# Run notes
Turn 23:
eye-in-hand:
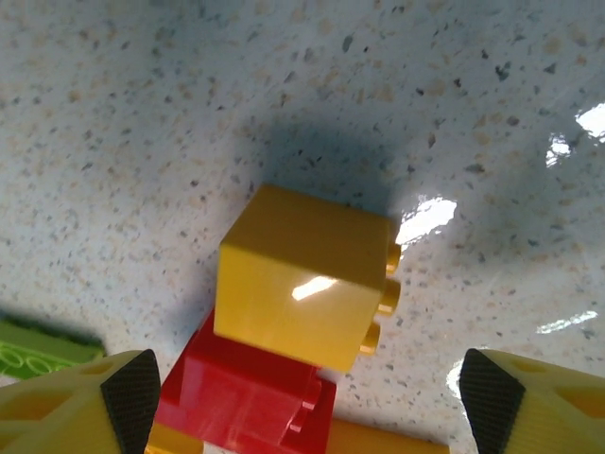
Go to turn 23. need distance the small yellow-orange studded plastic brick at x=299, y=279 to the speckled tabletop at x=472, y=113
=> 2.2in.
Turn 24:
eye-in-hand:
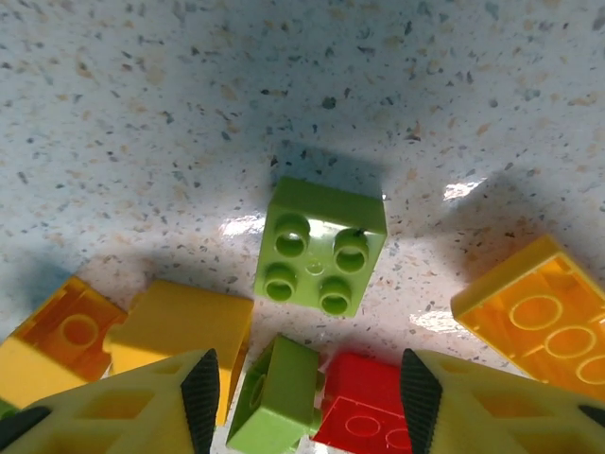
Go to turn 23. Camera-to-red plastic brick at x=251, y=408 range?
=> 4.6in.
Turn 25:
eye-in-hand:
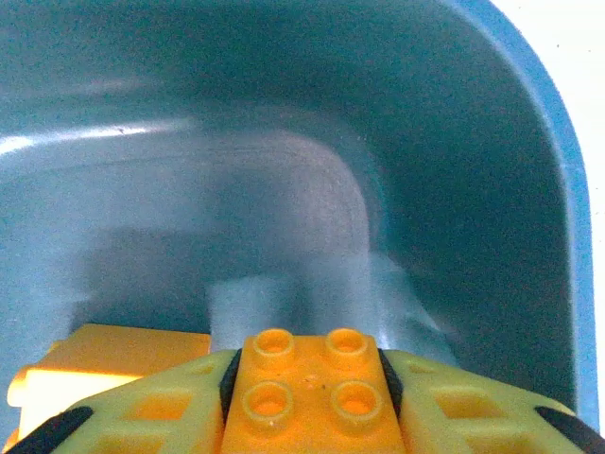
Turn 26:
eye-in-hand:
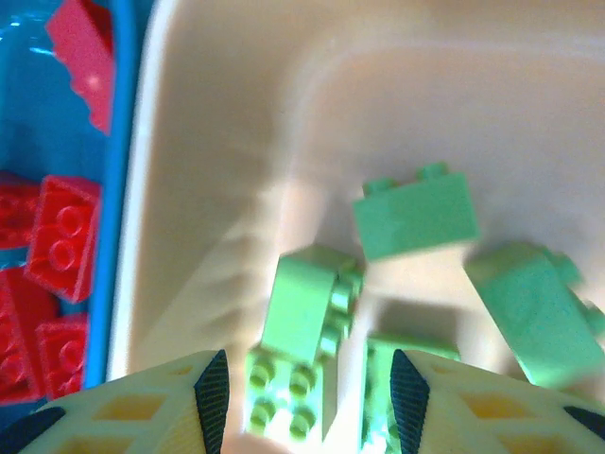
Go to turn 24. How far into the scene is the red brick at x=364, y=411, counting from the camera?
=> 5.2in.
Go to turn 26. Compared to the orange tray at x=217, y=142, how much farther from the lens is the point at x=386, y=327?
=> 1.3in.
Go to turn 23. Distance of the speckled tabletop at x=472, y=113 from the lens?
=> 3.4in.
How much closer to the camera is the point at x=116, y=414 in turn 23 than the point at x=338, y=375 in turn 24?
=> 2.3in.
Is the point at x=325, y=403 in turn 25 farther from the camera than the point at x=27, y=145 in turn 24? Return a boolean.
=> False
